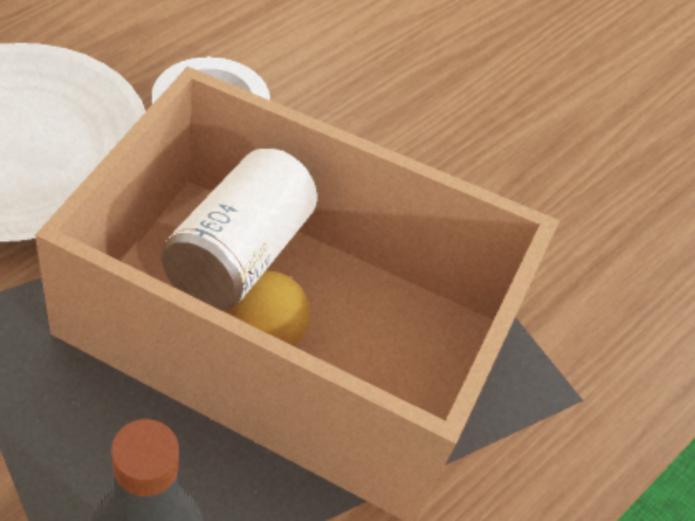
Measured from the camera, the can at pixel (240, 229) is 0.66 m away.
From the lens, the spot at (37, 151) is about 0.83 m away.
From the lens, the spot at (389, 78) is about 0.96 m away.
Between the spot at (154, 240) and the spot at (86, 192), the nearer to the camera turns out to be the spot at (86, 192).
